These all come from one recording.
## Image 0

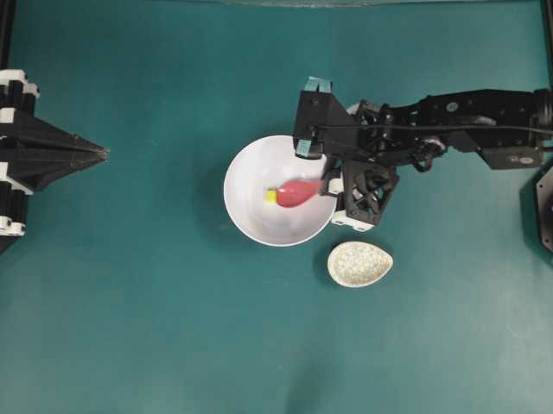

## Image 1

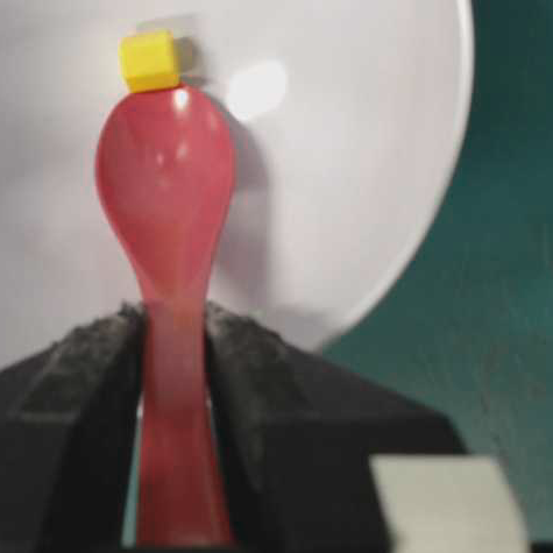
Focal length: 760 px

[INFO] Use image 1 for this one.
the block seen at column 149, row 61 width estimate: 0.6 inches
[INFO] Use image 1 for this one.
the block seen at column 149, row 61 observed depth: 7.8 inches
